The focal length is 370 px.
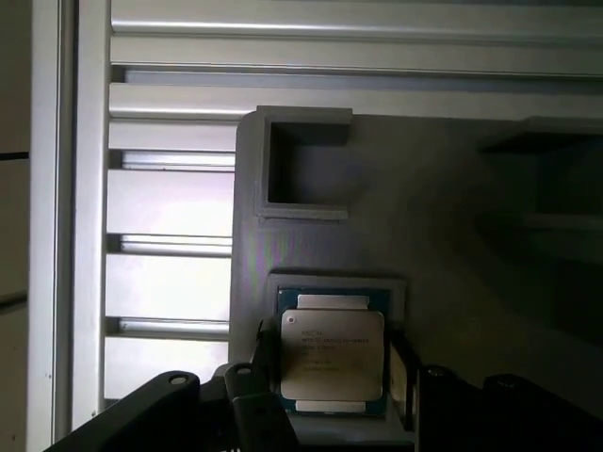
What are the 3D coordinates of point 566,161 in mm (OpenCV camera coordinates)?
(104, -27, 145)

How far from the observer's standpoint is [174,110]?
0.172 m

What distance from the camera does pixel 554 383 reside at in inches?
6.57

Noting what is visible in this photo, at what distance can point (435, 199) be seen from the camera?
165mm

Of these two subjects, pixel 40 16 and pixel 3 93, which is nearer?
pixel 40 16

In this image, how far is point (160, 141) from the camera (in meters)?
0.173

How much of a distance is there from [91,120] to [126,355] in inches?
4.44

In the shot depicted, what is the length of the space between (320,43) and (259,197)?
89 millimetres

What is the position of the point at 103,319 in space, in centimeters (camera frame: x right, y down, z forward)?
(-9.5, 4.3, 17.7)

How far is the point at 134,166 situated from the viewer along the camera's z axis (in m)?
0.175

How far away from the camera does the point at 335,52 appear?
170 mm

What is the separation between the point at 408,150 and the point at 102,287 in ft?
0.512

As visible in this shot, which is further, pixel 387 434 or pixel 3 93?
pixel 3 93

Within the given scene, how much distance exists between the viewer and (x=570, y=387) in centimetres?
16.7

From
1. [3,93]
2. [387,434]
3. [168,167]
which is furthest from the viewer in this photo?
[3,93]

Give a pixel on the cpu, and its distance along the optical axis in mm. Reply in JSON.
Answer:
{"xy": [332, 353], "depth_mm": 154}

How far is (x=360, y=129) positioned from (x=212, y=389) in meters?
0.120

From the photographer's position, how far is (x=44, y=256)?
17.4cm
